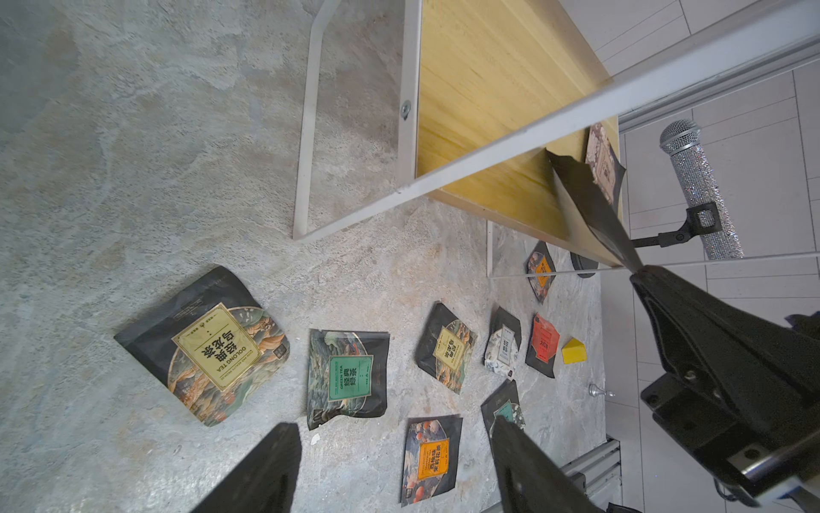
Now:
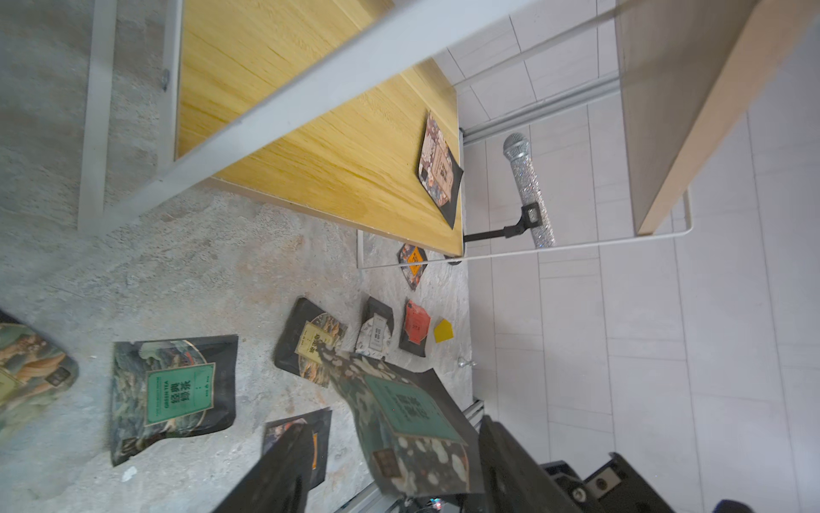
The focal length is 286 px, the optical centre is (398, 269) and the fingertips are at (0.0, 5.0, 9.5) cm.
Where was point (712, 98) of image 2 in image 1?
out of view
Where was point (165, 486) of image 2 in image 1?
[336, 456]
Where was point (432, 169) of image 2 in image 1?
[597, 170]
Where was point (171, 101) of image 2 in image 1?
[411, 127]
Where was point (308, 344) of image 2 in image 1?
[444, 349]
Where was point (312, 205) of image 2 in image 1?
[499, 211]
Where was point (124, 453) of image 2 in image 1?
[314, 421]
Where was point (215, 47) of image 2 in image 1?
[437, 75]
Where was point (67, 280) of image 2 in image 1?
[285, 277]
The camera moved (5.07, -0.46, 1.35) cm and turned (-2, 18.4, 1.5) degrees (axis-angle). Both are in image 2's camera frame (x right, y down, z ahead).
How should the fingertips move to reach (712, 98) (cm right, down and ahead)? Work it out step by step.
Match in image 1: out of view, so can't triangulate
Depth ≈ 10.0 cm
Right of the camera ≈ 11.0 cm
Down from the camera ≈ -5.6 cm
Offset = (right, down, depth) - fingertips = (11.0, -5.6, 10.0) - (0.0, 5.0, 9.5) = (11.0, -10.6, 0.5) cm
Between the fingers? no
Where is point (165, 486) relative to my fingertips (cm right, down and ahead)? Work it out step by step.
Match in image 1: (336, 456)
Lens distortion: small
With the camera's turn undone = (336, 456) rotated by (2, -18.4, -1.5) degrees = (237, 468)
Parallax in x = 237 - 165 = 72 px
Pixels from centre = 237 - 398 = -161 px
Depth = (focal length × move right - pixels from centre × move ahead) / parallax = (286 × 5.07 - (-161) × 1.35) / 72 = (1450.02 - (-217.35)) / 72 = 1667.37 / 72 = 23.2 cm
Right of the camera ≈ -19.0 cm
Down from the camera ≈ 16.5 cm
Offset = (right, down, depth) - fingertips = (-19.0, 16.5, 23.2) - (0.0, 5.0, 9.5) = (-19.0, 11.5, 13.7) cm
Between the fingers? no
